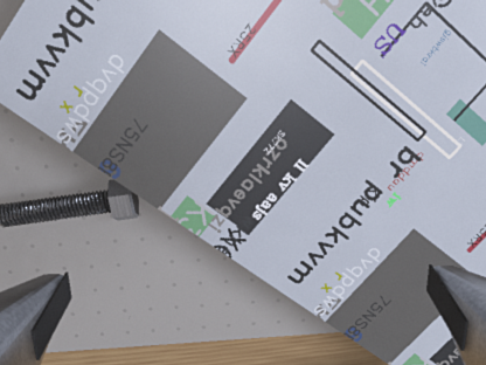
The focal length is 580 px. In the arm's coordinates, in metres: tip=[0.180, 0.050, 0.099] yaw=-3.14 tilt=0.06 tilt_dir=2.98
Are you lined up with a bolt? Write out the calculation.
Bolt: at (71, 206)
Going straight down, the gripper lands at: (233, 169)
Offset right in the picture ≈ -0.065 m
Offset up in the picture ≈ -0.018 m
Picture right, in the arm's axes = (cos(yaw), sin(yaw)) = (cos(-3.14), sin(-3.14)) = (-1.000, -0.002)
Picture up, in the arm's axes = (-sin(yaw), cos(yaw)) = (0.002, -1.000)
Move = offset right × picture right + offset up × picture up = -0.065 × (-1.000, -0.002) + (-0.018) × (0.002, -1.000) = (0.065, 0.018) m
New position = tip + move = (0.180, 0.050) + (0.065, 0.018) = (0.245, 0.068) m
Distance to move = √(0.065² + 0.018²) = 0.067 m
Lined up (within 0.02 m)? 0.067 ≥ 0.02, so no
